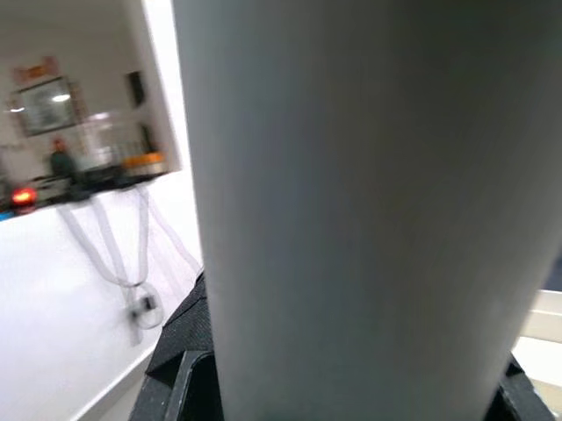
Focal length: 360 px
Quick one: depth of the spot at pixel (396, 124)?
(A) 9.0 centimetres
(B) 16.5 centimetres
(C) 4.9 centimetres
(C) 4.9 centimetres
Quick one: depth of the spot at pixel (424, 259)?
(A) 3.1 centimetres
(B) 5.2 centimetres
(B) 5.2 centimetres
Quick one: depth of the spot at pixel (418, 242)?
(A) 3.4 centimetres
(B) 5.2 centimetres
(B) 5.2 centimetres
